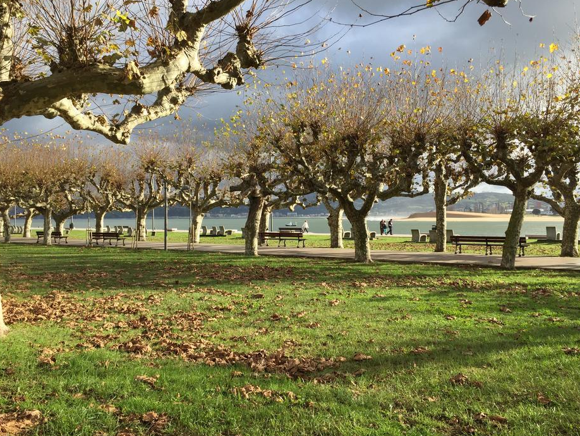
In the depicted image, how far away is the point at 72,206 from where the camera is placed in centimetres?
3856

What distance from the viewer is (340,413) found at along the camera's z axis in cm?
423

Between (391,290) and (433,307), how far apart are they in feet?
7.86

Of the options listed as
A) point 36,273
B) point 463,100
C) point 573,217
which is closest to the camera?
point 36,273

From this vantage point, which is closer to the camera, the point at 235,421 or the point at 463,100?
the point at 235,421

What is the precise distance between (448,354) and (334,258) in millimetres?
15150

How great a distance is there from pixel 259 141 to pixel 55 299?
12.5 m

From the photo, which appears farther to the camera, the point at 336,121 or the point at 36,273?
the point at 336,121

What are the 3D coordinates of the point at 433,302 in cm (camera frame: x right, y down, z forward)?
(336, 197, 1008)

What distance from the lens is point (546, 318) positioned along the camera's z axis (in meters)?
8.32

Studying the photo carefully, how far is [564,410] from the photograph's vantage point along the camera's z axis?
432 cm

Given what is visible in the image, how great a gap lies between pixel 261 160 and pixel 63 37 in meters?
15.6

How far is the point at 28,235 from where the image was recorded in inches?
1756

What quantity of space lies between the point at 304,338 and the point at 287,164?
14.5 m

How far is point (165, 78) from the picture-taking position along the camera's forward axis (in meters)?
7.21

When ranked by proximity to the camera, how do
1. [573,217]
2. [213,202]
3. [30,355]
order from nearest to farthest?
[30,355], [573,217], [213,202]

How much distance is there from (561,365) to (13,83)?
9.15 metres

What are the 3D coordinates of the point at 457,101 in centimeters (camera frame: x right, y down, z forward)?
(722, -502, 1832)

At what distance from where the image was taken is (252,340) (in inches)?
271

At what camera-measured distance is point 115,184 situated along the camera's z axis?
1583 inches

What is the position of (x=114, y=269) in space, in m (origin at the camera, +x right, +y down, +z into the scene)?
(-6.79, 1.97, 16.43)

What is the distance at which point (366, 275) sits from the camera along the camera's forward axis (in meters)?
14.7

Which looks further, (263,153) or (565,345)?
(263,153)
